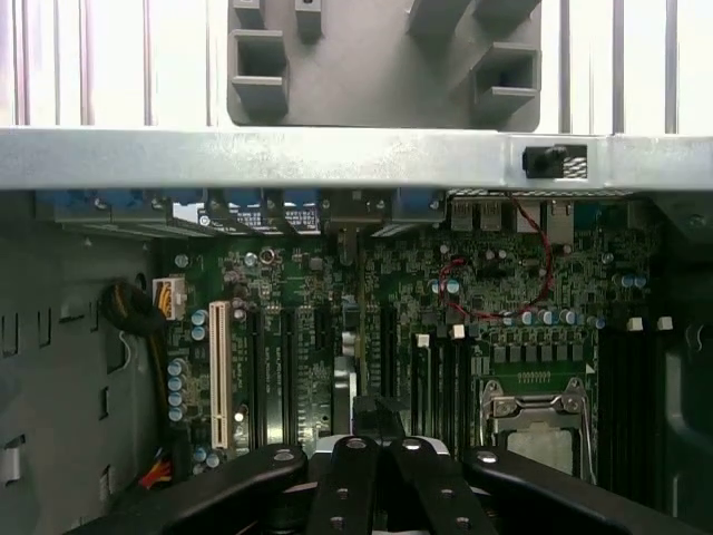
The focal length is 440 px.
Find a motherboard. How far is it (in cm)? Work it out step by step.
Pixel: (469, 322)
Endpoints: (169, 336), (599, 340)
Span in the image = √((599 − 169)² + (340 − 336)²) = 430 px
Physical span ≈ 27.4 cm
Distance = focal length × physical span ÷ span in the image = 440 × 27.4 ÷ 430 = 28.0 cm
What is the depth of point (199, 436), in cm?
26.6
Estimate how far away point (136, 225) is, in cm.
17.6
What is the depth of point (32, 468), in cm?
15.7
